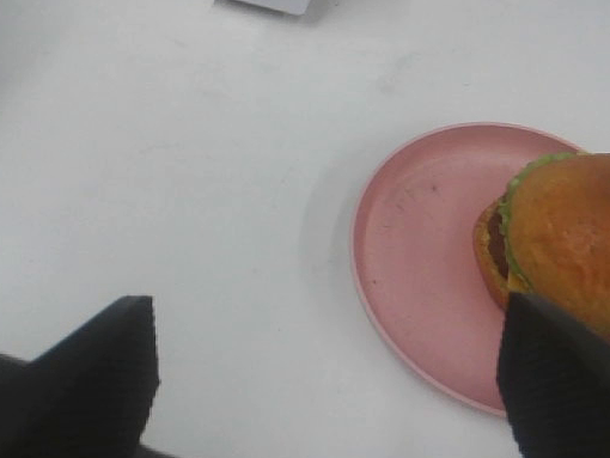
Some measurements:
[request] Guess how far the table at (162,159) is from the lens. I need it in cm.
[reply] 44.0
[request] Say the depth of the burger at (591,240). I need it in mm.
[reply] 313
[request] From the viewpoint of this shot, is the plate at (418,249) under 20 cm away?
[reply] No
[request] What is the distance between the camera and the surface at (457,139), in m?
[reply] 0.430
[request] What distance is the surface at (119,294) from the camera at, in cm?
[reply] 39.0
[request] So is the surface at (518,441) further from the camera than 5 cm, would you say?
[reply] Yes
